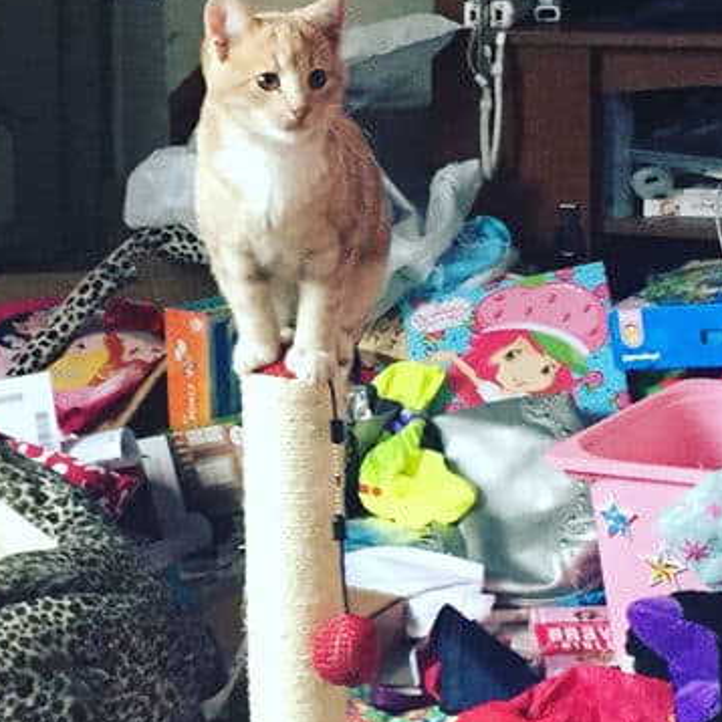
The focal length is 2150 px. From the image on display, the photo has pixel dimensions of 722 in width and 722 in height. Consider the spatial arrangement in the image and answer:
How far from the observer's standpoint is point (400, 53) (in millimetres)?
3061

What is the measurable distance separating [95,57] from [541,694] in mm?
2202

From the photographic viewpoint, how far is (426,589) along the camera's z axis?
8.27 ft

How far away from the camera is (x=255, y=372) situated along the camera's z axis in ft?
6.25

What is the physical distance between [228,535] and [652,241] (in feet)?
2.67

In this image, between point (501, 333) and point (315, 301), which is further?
point (501, 333)

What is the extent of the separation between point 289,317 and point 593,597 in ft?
2.52

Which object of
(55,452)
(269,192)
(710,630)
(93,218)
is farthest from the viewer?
(93,218)

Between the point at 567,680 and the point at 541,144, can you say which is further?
the point at 541,144

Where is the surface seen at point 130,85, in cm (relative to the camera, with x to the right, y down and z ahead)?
(-45, -53, 416)

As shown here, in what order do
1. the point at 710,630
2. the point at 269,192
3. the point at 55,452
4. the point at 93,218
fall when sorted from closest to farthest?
the point at 269,192 → the point at 710,630 → the point at 55,452 → the point at 93,218

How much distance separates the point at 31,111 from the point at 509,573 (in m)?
1.92

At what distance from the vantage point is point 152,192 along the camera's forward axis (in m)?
3.07

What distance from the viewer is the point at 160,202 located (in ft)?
10.0

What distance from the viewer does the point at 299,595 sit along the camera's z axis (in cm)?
187

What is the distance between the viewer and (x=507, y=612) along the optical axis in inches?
99.6

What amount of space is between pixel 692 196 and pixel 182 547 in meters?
0.89

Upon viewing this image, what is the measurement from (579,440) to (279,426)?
68 cm

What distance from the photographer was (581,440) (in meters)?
2.45

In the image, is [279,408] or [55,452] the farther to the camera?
[55,452]

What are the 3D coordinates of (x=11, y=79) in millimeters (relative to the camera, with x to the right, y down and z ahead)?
(-666, -535, 4104)

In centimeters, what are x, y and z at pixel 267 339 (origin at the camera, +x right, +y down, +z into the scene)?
(-8, -2, 190)

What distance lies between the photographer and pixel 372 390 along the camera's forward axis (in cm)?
284
